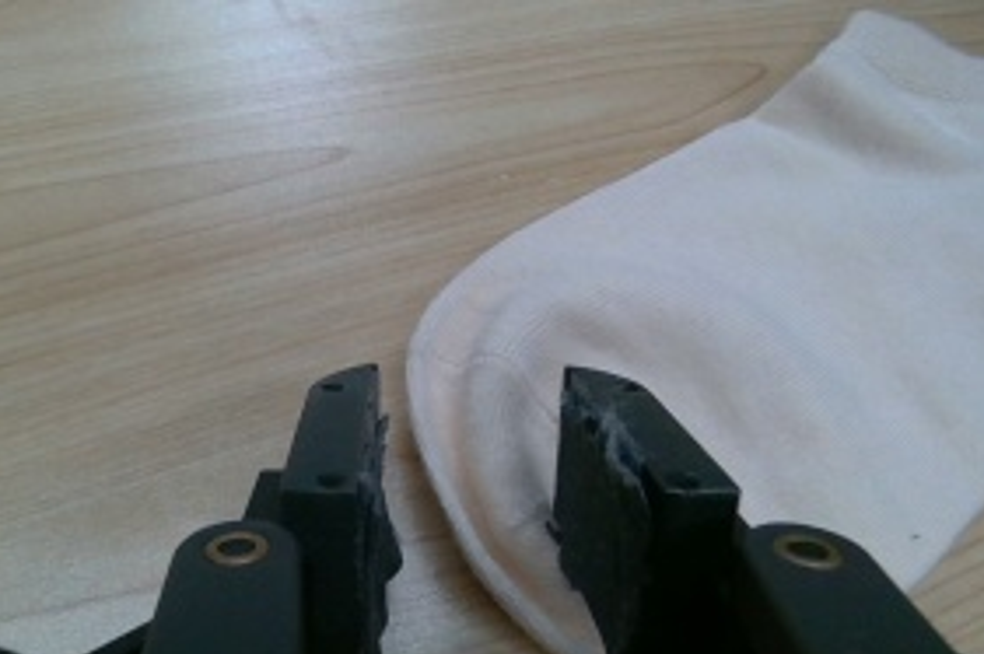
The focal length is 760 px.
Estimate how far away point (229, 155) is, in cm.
13.9
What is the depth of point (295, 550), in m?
0.07
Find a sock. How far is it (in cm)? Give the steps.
Location: (852, 278)
Edge pixels: (691, 146), (947, 543)
Apparent span = √((947 - 691)² + (543 - 146)²) = 472 px
Real span ≈ 8.6 cm
Depth = focal length × real span / apparent span = 760 × 8.6 / 472 = 13.8 cm
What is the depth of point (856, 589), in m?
0.06
